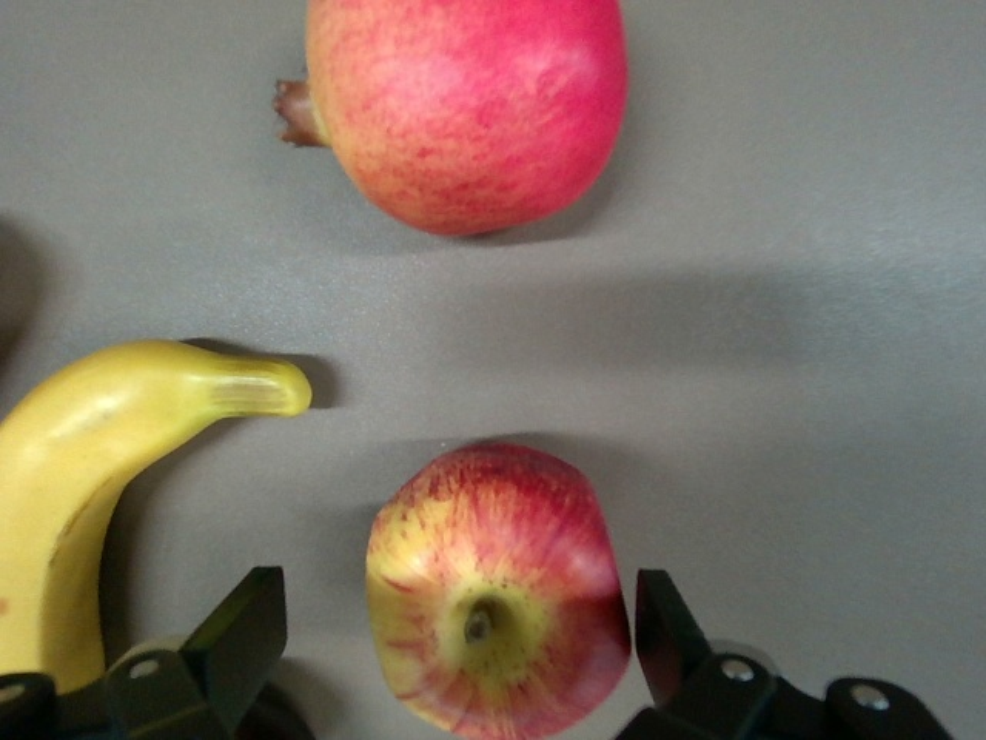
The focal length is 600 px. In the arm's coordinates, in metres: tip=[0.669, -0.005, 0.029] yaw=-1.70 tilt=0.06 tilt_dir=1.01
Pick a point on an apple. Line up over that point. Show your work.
Apple: at (496, 612)
Where the gripper would land: (460, 602)
Gap right in the image ~ 0.012 m
Gap up in the image ~ 0.010 m
Image right, in the arm's axes = (cos(yaw), sin(yaw)) = (cos(-1.70), sin(-1.70)) = (-0.129, -0.992)
Image up, in the arm's axes = (-sin(yaw), cos(yaw)) = (0.992, -0.129)
Move = gap right * image right + gap up * image up = 0.012 * (-0.129, -0.992) + 0.010 * (0.992, -0.129) = (0.008, -0.013) m
Goal = tip + move = (0.669, -0.005) + (0.008, -0.013) = (0.677, -0.018) m
Length of the move = sqrt(0.008**2 + (-0.013)**2) = 0.015 m
Already lined up (within 0.02 m)? 0.015 < 0.02, so yes
